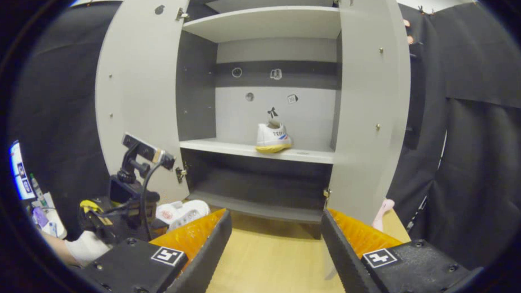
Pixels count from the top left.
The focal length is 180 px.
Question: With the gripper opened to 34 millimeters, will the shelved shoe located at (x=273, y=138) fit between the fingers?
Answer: no

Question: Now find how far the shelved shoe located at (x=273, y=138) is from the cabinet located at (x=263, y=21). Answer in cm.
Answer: 41.8

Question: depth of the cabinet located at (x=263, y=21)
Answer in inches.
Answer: 17.1

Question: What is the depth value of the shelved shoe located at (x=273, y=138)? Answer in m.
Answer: 0.442

